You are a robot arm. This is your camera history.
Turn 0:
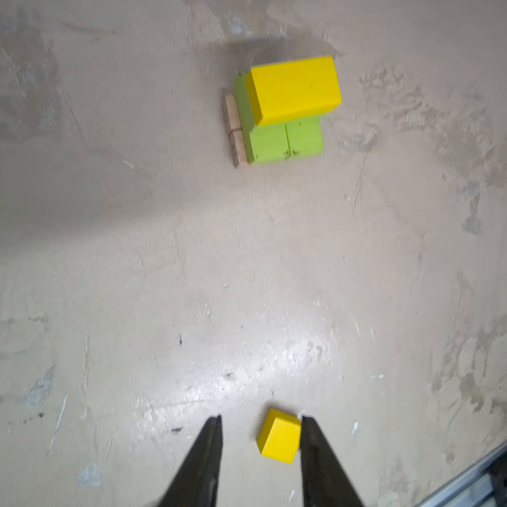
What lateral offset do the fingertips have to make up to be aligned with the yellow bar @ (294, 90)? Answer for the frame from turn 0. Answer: Right by 1 in.
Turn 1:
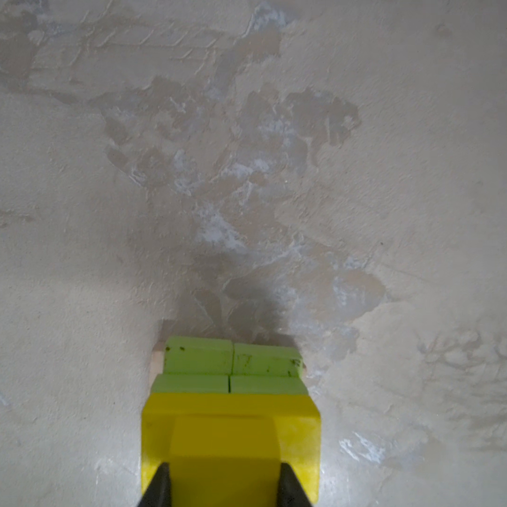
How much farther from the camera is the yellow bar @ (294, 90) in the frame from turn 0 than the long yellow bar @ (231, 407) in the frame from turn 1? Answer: 3 in.
